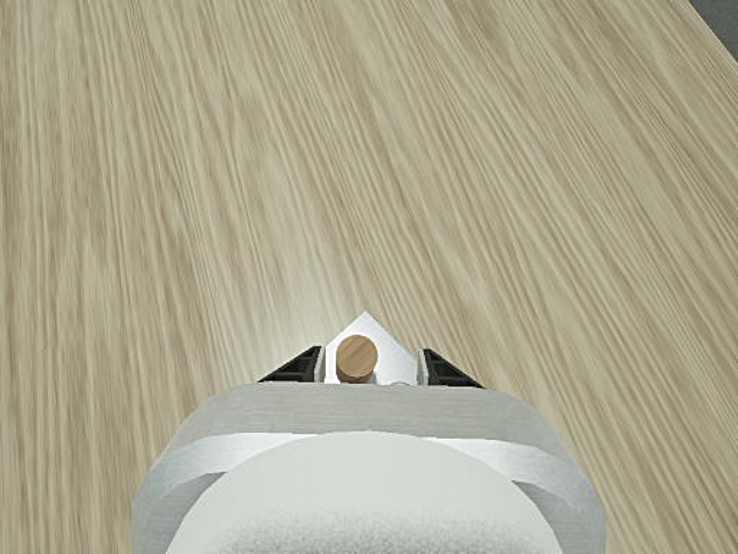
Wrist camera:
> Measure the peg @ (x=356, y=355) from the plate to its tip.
5.0 centimetres
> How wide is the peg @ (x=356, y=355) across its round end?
2.5 centimetres
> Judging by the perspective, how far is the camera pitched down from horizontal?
68°
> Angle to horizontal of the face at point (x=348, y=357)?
0°
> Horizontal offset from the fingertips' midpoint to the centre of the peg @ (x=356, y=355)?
2.2 centimetres
